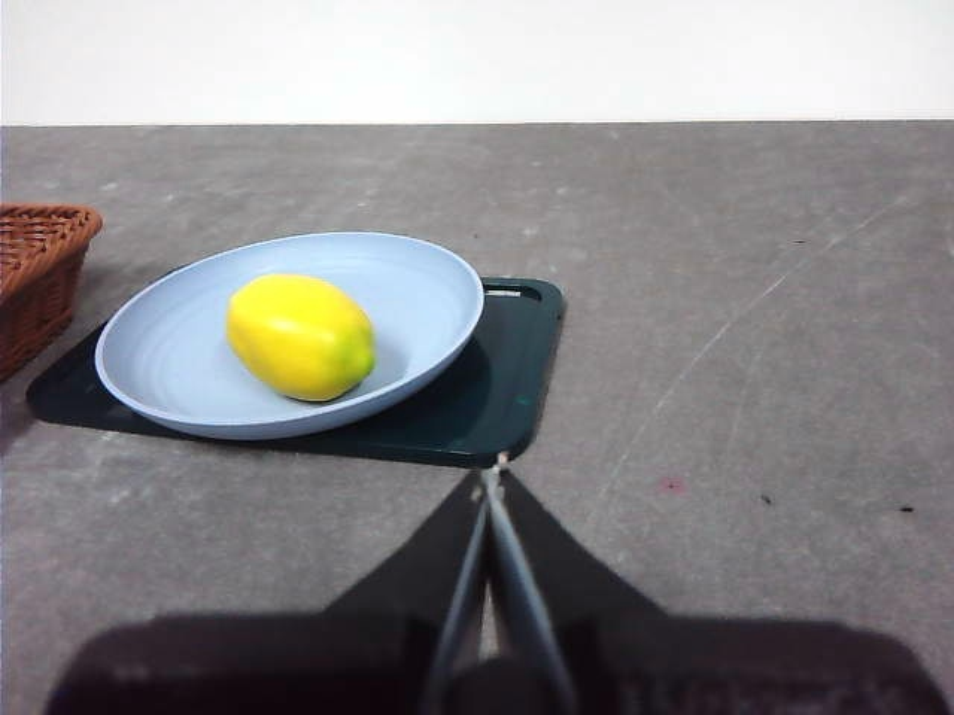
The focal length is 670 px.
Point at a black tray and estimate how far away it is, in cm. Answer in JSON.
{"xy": [479, 413], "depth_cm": 32.2}
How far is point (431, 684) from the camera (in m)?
0.07
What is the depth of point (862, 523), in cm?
26.2
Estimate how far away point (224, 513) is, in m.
0.29
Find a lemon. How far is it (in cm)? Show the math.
Position in the image: (300, 334)
Edges: (227, 337), (373, 337)
Size in pixels = 373 − 227 = 146 px
True size ≈ 7.0 cm
Depth = focal length × true size ÷ size in pixels = 670 × 7.0 ÷ 146 = 32.1 cm
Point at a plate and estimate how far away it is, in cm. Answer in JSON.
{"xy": [167, 364], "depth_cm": 36.2}
